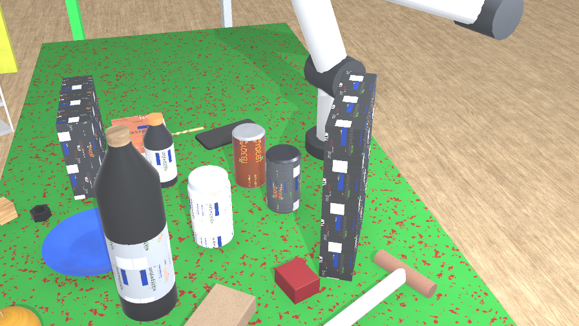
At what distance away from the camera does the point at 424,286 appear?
87.7 cm

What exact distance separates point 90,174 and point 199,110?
0.41 m

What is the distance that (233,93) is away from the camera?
150.5 centimetres

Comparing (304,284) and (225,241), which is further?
(225,241)

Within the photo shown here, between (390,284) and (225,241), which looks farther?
(225,241)

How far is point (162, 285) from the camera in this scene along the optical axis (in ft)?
2.70

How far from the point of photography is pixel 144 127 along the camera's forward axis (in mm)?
1307

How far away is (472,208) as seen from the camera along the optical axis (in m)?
2.12

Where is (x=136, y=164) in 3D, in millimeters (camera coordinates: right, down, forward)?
(-200, 2, 724)

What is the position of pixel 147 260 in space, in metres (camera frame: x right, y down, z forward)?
(-0.201, 0.138, 0.783)

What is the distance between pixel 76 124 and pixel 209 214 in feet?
1.02

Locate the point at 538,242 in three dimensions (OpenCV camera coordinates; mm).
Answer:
(883, 283, 1957)

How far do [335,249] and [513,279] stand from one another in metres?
1.16

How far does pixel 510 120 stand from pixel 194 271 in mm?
2198

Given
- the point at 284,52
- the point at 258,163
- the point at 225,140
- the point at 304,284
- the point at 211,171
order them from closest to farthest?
the point at 304,284 → the point at 211,171 → the point at 258,163 → the point at 225,140 → the point at 284,52

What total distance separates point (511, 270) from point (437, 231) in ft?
3.18

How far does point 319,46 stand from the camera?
1077 millimetres

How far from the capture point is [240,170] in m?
1.11

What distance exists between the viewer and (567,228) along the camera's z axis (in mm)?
2022

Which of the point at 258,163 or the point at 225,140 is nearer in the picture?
the point at 258,163

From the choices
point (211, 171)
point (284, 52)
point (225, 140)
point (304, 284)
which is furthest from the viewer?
point (284, 52)

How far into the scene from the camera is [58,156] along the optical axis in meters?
1.24

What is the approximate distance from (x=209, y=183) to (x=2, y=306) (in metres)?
0.38
